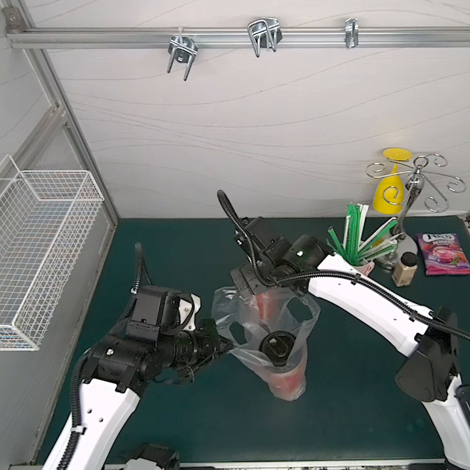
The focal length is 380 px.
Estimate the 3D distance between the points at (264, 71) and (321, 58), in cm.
13.6
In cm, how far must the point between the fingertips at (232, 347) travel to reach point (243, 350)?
2.5
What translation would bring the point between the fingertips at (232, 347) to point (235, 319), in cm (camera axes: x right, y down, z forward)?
-0.2, -4.5, 5.2
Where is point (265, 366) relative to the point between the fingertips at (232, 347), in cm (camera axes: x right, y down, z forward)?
6.3, 3.5, -0.4
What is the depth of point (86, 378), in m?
0.476
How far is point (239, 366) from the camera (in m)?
0.710
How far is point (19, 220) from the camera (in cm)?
77.2
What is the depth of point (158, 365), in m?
0.529
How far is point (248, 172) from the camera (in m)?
1.125
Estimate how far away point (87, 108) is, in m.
0.975
